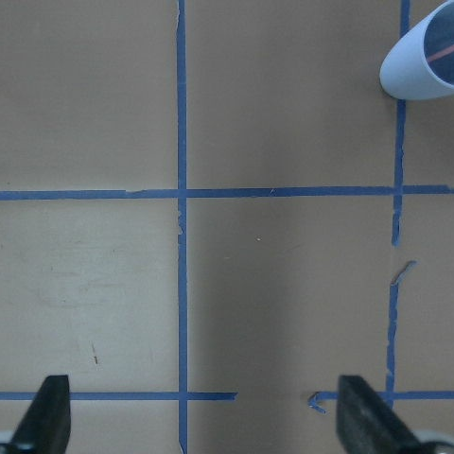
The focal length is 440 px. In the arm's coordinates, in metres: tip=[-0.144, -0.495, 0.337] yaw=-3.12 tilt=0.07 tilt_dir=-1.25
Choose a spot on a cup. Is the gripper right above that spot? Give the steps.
Cup: pixel (425, 65)
Going straight down, the gripper lands at: (185, 264)
Offset right in the image ~ 0.210 m
Offset up in the image ~ 0.184 m
Image right, in the arm's axes = (cos(yaw), sin(yaw)) = (cos(-3.12), sin(-3.12)) = (-1.000, -0.022)
Image up, in the arm's axes = (-sin(yaw), cos(yaw)) = (0.022, -1.000)
Move = offset right * image right + offset up * image up = 0.210 * (-1.000, -0.022) + 0.184 * (0.022, -1.000) = (-0.206, -0.189) m
New position = tip + move = (-0.144, -0.495) + (-0.206, -0.189) = (-0.350, -0.684) m
Length of the move = sqrt((-0.206)**2 + (-0.189)**2) = 0.280 m
Lined up (within 0.02 m)? 0.280 >= 0.02, so no
